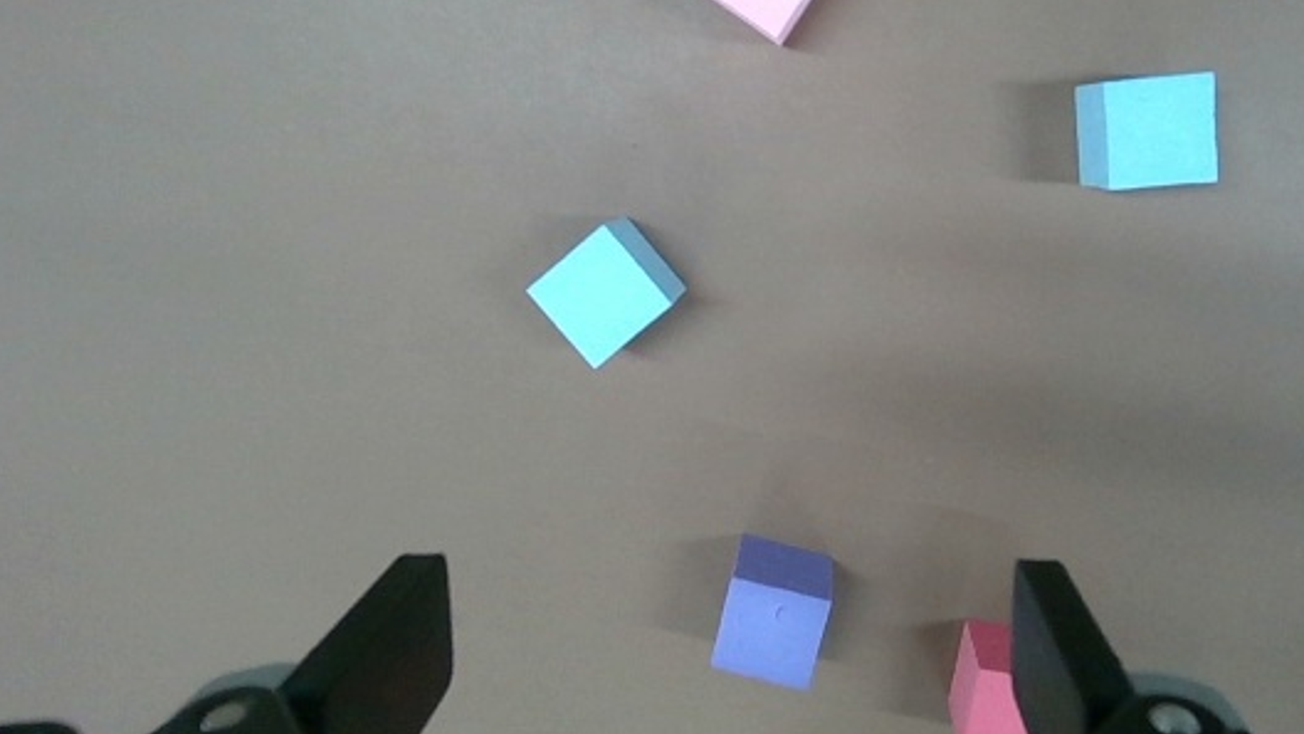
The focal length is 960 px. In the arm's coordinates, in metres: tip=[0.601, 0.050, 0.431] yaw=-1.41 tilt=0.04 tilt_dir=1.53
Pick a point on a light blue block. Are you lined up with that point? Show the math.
Light blue block: pixel (611, 285)
Spot straight below the gripper: (802, 295)
Offset right in the image ≈ -0.106 m
Offset up in the image ≈ 0.015 m
Image right, in the arm's axes = (cos(yaw), sin(yaw)) = (cos(-1.41), sin(-1.41)) = (0.160, -0.987)
Image up, in the arm's axes = (-sin(yaw), cos(yaw)) = (0.987, 0.160)
Move = offset right × image right + offset up × image up = -0.106 × (0.160, -0.987) + 0.015 × (0.987, 0.160) = (-0.002, 0.107) m
New position = tip + move = (0.601, 0.050) + (-0.002, 0.107) = (0.599, 0.157) m
Length of the move = √((-0.002)² + 0.107²) = 0.107 m
Lined up (within 0.02 m)? 0.107 ≥ 0.02, so no
